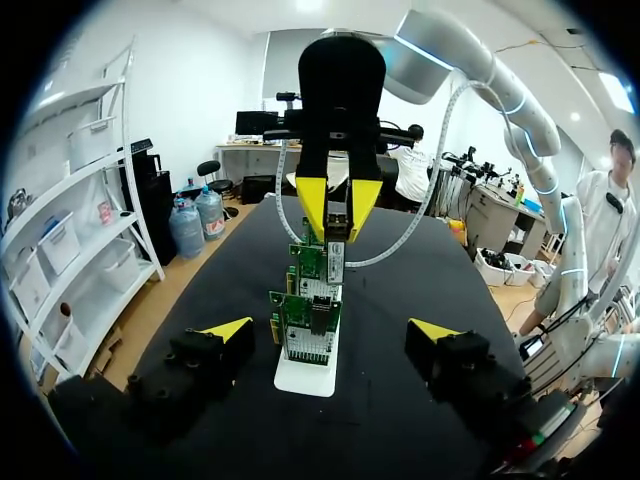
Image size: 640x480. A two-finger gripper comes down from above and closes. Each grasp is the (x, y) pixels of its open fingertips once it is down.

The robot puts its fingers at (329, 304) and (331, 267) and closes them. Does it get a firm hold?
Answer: No

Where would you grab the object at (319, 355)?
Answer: [[260, 309], [350, 326]]

